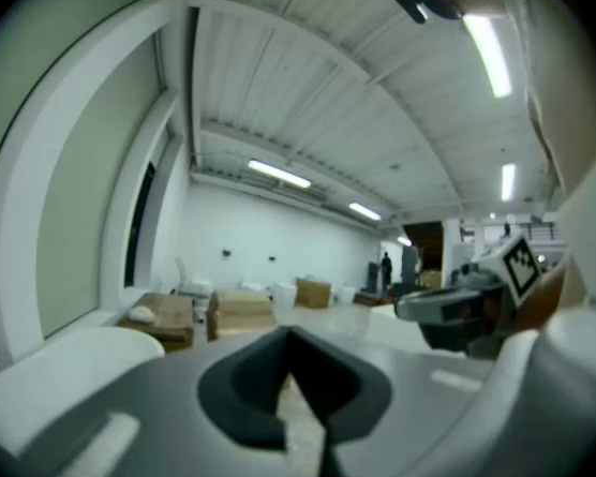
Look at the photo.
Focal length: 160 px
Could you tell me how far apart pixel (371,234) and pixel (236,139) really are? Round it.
around 534 cm
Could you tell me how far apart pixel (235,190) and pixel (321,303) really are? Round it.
around 333 cm
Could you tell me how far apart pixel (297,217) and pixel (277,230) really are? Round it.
around 70 cm
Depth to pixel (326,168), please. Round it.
around 280 cm
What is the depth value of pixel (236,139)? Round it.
around 204 cm
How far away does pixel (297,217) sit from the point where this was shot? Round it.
around 429 cm
